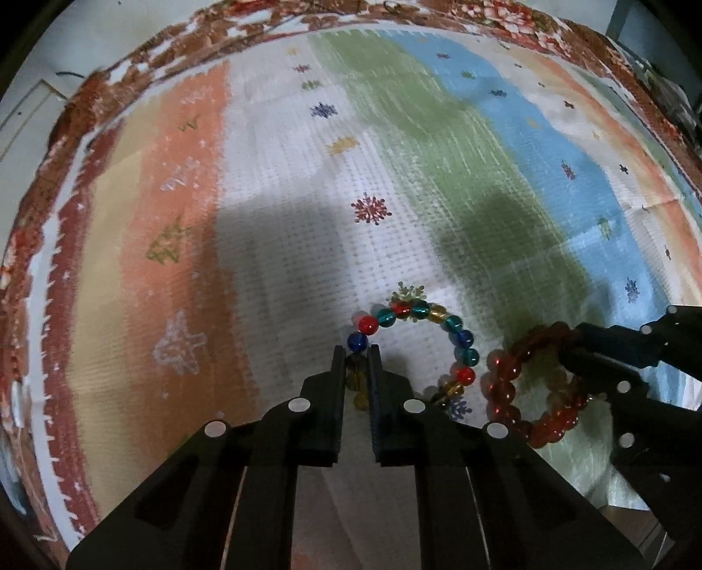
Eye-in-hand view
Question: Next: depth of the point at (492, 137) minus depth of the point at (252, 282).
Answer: 4.1 centimetres behind.

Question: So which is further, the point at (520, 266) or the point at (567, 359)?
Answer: The point at (520, 266), I'd say.

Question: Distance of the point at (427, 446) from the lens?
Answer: Close to 6.1 centimetres.

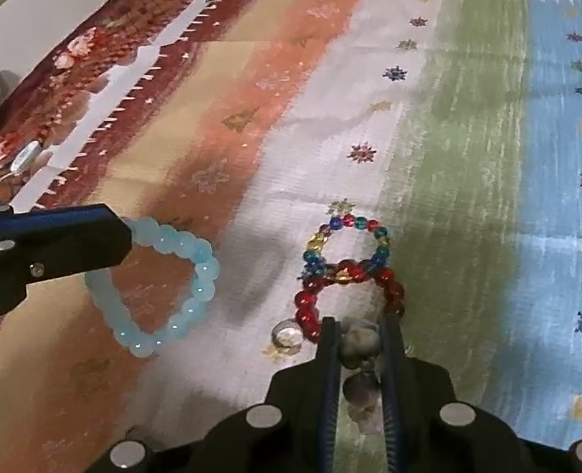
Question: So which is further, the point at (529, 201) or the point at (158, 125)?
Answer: The point at (158, 125), I'd say.

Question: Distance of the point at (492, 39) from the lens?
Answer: Close to 41.3 centimetres.

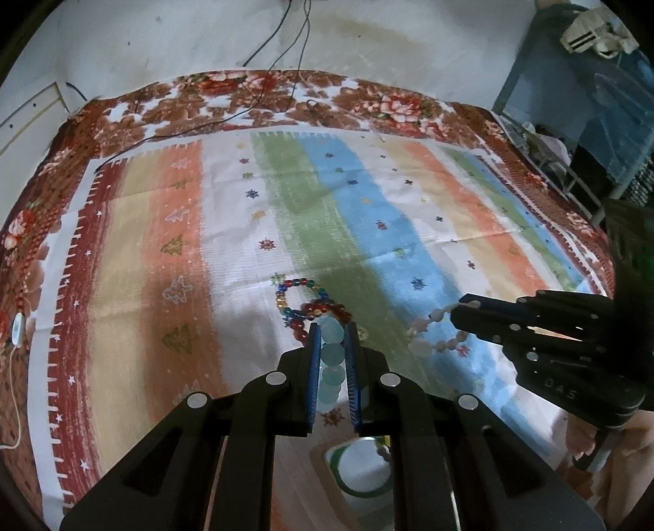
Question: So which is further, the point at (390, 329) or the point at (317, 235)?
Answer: The point at (317, 235), I'd say.

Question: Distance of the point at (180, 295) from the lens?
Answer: Close to 27.1 centimetres.

